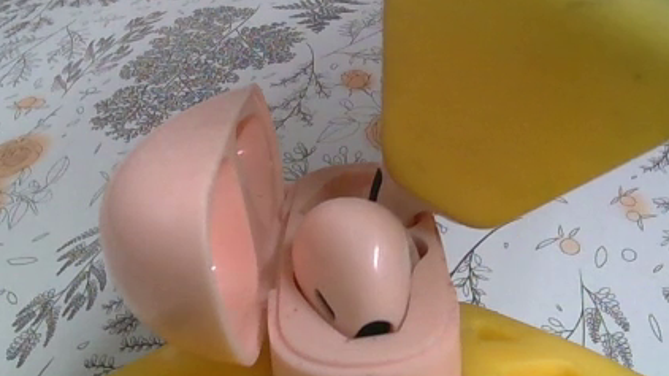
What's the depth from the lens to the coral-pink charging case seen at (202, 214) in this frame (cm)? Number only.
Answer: 6
